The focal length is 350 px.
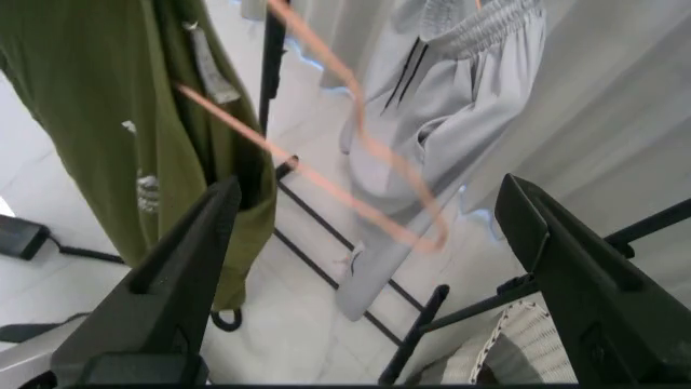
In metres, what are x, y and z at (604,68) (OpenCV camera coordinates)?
(0.685, -0.325, 0.901)

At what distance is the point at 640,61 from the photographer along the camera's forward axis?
0.843 meters

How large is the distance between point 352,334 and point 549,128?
2.915ft

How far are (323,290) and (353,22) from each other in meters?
1.012

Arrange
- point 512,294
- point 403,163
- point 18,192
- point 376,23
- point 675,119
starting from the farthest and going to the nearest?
point 376,23, point 18,192, point 675,119, point 512,294, point 403,163

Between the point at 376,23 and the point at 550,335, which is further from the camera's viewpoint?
the point at 376,23

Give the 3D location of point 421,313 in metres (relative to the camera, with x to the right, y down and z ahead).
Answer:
(0.265, 0.405, 1.163)

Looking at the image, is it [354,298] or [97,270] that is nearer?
[354,298]

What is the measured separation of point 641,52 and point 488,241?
80.3cm

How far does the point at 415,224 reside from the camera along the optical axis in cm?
57.8

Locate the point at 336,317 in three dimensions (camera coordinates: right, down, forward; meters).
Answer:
(-0.020, 0.394, 1.103)

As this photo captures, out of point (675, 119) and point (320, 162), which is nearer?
point (675, 119)

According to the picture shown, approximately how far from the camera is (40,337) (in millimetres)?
674

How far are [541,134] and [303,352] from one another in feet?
3.276

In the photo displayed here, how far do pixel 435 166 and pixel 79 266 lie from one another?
3.419 ft

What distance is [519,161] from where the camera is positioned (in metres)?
1.188

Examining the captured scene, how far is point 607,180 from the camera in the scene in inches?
41.27

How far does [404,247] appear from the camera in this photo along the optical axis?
63.3 cm

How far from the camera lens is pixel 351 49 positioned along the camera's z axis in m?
1.453

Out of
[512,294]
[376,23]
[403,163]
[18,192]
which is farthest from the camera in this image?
[376,23]

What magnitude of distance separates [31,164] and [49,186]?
10.0cm

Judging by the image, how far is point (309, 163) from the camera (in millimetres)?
1374

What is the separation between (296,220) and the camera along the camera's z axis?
1.236 m
